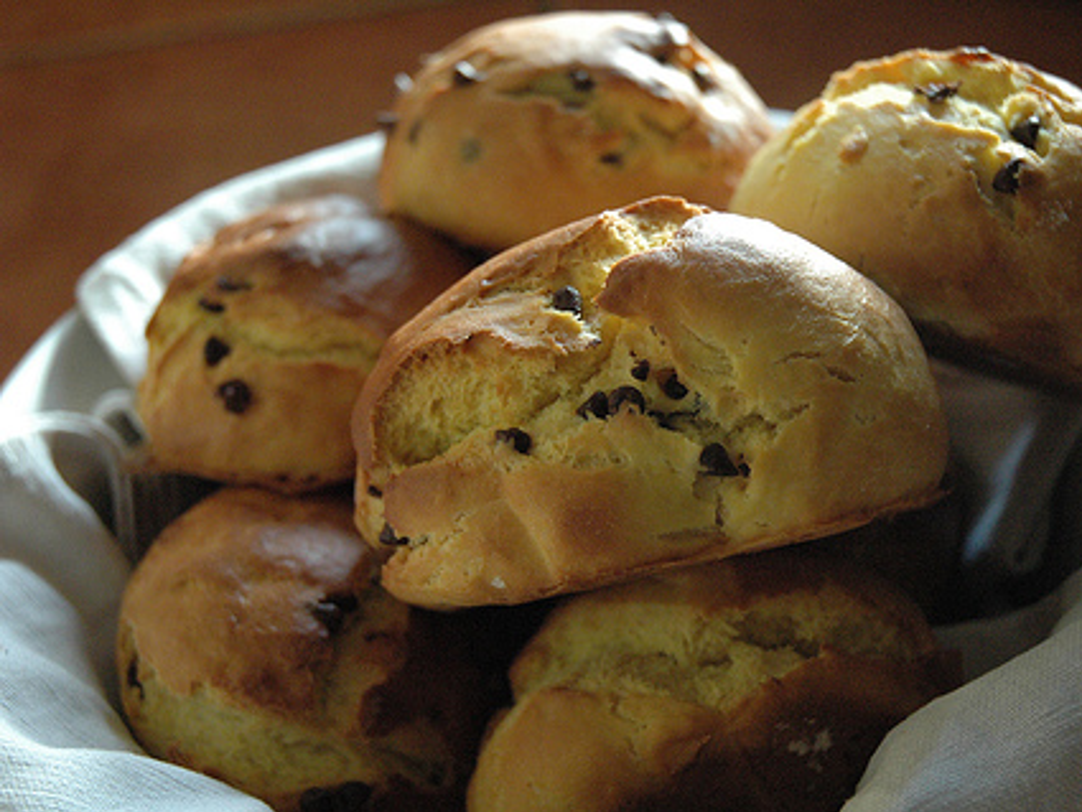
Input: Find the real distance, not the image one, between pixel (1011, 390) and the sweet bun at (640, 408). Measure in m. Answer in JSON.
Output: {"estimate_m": 0.092}
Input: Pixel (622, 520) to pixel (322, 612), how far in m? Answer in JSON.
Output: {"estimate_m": 0.085}
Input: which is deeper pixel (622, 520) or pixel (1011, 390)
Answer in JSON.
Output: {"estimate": "pixel (1011, 390)"}
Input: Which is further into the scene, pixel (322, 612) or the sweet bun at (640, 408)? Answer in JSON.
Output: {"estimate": "pixel (322, 612)"}
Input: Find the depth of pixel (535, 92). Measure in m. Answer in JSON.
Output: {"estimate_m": 0.387}
